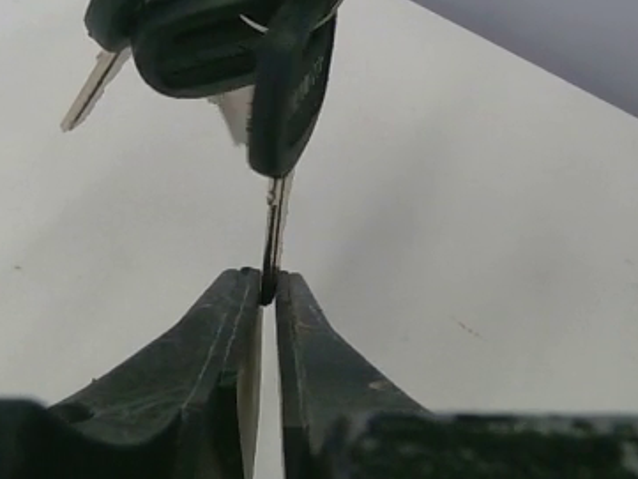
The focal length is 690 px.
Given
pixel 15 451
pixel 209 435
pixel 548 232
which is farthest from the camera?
pixel 548 232

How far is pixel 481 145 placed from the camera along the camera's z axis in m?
0.431

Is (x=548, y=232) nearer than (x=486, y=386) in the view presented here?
No

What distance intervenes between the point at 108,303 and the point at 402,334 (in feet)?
0.405

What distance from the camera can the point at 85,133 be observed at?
0.321 meters

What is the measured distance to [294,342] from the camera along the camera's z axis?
10.1cm

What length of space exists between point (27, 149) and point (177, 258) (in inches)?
3.43

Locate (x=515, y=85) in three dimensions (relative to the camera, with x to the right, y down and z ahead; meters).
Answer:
(0.142, -0.112, 0.505)

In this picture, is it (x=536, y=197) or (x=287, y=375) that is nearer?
(x=287, y=375)

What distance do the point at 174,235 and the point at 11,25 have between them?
165 millimetres

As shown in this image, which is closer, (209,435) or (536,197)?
(209,435)

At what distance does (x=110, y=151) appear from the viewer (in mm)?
318

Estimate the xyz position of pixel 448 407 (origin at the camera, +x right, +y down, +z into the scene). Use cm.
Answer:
(5.1, 6.7, 28.4)

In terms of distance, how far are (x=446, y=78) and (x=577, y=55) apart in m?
0.179

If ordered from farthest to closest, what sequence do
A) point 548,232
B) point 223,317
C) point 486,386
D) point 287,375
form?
point 548,232, point 486,386, point 223,317, point 287,375

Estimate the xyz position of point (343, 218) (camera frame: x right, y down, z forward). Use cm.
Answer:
(1.2, -1.1, 34.1)

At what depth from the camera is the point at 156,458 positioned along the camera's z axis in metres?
0.043

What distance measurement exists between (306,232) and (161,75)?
0.221 metres

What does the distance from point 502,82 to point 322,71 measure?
0.426 meters

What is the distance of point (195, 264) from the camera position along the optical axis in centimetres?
29.0

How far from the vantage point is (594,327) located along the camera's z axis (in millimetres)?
348

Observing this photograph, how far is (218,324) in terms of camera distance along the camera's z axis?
10.8 centimetres

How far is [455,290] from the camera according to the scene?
332 mm
